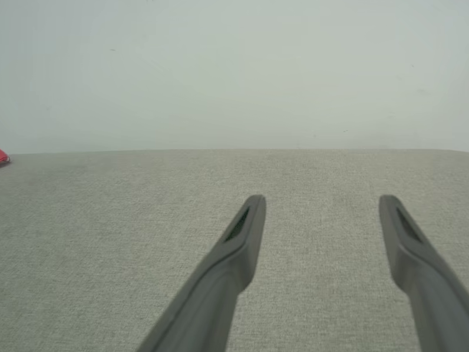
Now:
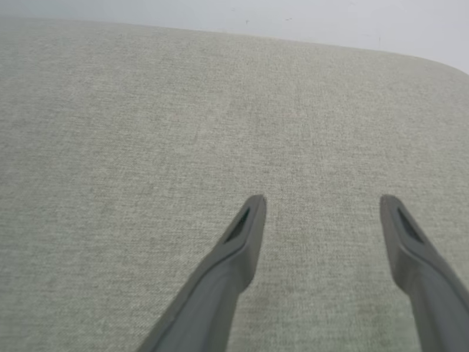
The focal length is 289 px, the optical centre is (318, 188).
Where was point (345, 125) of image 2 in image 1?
[407, 207]
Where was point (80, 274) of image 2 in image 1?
[285, 293]
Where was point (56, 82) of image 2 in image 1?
[231, 194]
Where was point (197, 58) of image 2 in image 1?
[304, 172]
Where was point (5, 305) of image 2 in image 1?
[253, 308]
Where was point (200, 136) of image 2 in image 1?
[322, 220]
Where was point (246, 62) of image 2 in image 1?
[333, 171]
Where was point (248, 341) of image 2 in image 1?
[377, 326]
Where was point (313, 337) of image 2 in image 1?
[412, 325]
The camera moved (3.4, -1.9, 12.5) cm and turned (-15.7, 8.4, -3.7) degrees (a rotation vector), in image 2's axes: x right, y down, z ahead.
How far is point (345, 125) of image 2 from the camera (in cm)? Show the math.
Same point in image 1: (407, 207)
Lens distortion: small
Corrected for the turn = (407, 207) rotated by (15.7, -8.4, 3.7) degrees = (364, 132)
Disparity in x = 364 − 345 = 19 px
Pixels from centre = 364 − 318 = 46 px
Depth = (focal length × move right − pixels from centre × move ahead) ÷ disparity = (289 × 3.4 − 46 × 12.5) ÷ 19 = (982.6 − 575) ÷ 19 = 407.6 ÷ 19 = 21.5 cm
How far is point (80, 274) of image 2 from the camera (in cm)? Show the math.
Same point in image 1: (285, 293)
Lens distortion: too large to triangulate
Depth by eye ≈ 11.9 cm
